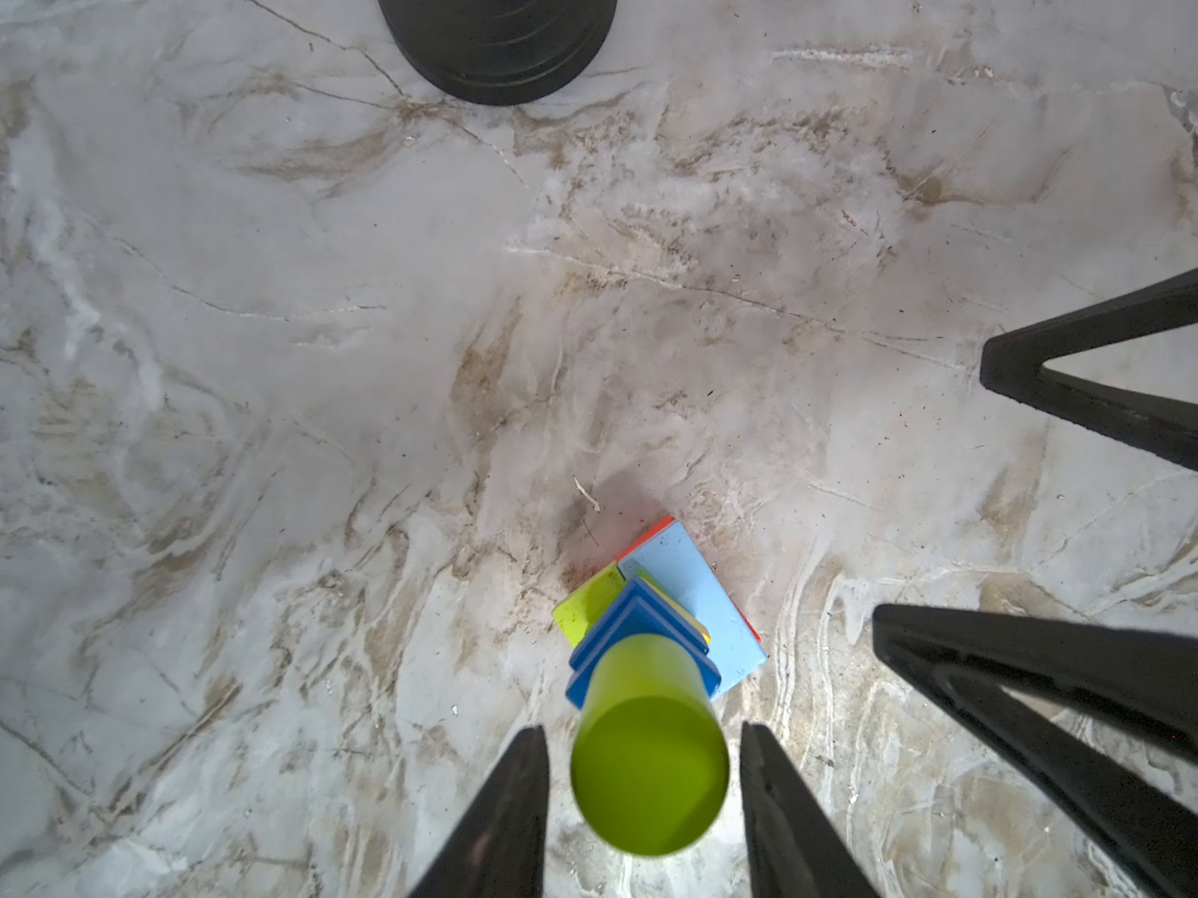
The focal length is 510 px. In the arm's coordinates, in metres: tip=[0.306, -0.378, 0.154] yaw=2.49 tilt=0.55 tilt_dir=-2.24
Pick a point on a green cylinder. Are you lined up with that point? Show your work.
Green cylinder: at (648, 765)
Going straight down, the gripper lands at: (646, 766)
Error right in the image ≈ 0.001 m
Error up in the image ≈ 0.001 m
Image right, in the arm's axes = (cos(yaw), sin(yaw)) = (cos(2.49), sin(2.49)) = (-0.795, 0.606)
Image up, in the arm's axes = (-sin(yaw), cos(yaw)) = (-0.606, -0.795)
Move = error right × image right + error up × image up = 0.001 × (-0.795, 0.606) + 0.001 × (-0.606, -0.795) = (-0.001, 0.000) m
Goal = tip + move = (0.306, -0.378) + (-0.001, 0.000) = (0.305, -0.378) m
Length of the move = √((-0.001)² + 0.000²) = 0.001 m
Lined up (within 0.02 m)? 0.001 < 0.02, so yes
